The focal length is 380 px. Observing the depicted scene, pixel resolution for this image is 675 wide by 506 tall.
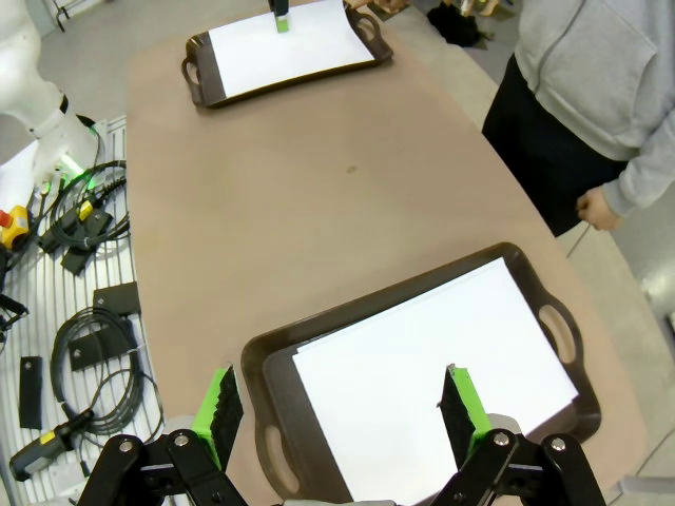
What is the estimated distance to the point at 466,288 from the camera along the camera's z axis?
1.570 feet

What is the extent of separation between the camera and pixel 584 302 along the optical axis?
0.472m

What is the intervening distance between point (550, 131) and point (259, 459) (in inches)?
28.24

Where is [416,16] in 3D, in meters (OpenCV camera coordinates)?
(0.543, -1.774, 2.278)

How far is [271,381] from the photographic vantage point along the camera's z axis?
0.436 meters

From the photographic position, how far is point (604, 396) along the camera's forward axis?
0.413 m

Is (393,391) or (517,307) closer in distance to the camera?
(393,391)

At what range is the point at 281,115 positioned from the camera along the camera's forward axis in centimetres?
62.5

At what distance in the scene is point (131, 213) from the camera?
55.3cm

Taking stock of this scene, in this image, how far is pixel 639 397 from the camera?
1.212m

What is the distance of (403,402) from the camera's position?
0.424 m

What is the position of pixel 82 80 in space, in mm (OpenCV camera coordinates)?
(-1949, -1396, 2171)

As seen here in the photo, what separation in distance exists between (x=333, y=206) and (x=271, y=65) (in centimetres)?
36.5

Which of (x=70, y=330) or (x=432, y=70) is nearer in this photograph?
(x=70, y=330)

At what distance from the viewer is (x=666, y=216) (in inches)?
62.55

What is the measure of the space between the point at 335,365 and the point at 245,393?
11.7 centimetres

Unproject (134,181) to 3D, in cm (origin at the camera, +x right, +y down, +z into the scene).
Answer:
(-35.3, -14.3, 57.9)

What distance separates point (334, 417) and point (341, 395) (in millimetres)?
27

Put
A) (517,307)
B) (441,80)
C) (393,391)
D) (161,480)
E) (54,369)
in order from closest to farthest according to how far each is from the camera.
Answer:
(161,480) < (393,391) < (517,307) < (54,369) < (441,80)

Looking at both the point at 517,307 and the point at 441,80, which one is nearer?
the point at 517,307

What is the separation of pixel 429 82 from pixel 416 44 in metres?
1.820

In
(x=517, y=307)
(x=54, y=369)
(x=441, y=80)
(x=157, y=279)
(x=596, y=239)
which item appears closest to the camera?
(x=517, y=307)

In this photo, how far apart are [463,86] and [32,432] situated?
7.766 ft
